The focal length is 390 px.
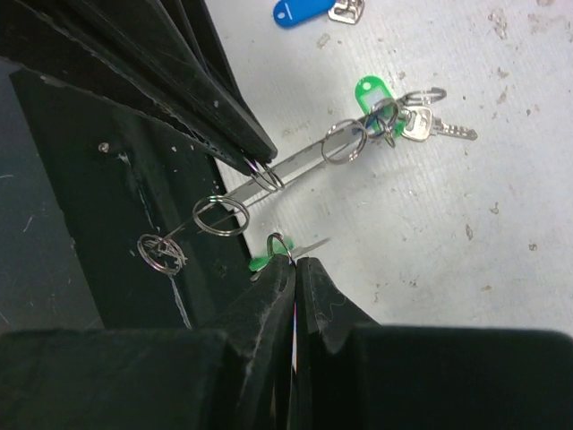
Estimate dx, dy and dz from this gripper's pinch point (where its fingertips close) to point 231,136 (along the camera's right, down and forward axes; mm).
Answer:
(-22, -45, -12)

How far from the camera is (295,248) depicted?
0.294m

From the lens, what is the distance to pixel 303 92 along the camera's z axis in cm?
28.8

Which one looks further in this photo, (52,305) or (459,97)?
(52,305)

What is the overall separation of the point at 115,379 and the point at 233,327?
4.8 cm

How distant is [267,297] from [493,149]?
237 mm

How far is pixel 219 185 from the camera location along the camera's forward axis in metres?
0.302

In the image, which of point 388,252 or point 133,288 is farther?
point 133,288

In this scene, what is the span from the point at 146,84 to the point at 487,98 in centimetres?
23.9

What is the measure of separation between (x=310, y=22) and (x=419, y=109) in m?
0.103

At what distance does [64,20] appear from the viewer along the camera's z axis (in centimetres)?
10.6

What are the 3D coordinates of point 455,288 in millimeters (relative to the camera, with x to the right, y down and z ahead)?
(122, 53, 276)

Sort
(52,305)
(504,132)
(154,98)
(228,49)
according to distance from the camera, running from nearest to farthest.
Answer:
(154,98) → (504,132) → (228,49) → (52,305)

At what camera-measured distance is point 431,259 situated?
0.277 m

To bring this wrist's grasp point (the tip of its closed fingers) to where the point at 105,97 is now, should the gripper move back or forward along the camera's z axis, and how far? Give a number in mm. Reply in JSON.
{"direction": "back", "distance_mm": 30}

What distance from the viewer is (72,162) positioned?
0.320 meters

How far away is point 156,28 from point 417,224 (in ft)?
0.724

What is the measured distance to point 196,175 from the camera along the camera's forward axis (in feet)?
0.999

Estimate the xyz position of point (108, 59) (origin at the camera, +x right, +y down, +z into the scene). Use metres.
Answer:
(-0.051, -0.045, 0.114)

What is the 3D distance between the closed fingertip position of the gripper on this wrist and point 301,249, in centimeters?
14.4

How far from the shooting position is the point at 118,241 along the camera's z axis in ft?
1.037

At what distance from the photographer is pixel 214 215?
30.4 cm

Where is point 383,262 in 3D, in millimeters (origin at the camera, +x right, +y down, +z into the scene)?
(72, 35, 283)

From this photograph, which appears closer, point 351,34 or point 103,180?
point 351,34

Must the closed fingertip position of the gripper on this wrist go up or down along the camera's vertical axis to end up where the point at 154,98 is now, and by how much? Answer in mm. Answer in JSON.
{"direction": "up", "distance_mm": 54}

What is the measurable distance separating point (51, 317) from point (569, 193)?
412 mm

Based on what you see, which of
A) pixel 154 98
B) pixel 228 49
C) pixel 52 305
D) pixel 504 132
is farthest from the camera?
pixel 52 305
